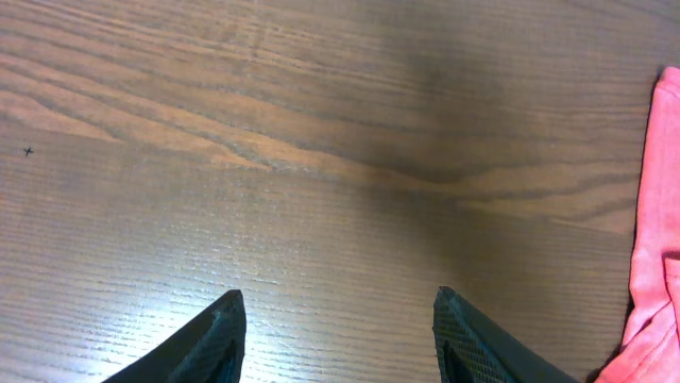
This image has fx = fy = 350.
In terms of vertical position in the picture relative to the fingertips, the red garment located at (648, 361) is further down.
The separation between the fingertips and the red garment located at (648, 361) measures 283 mm.
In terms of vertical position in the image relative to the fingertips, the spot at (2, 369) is further down.
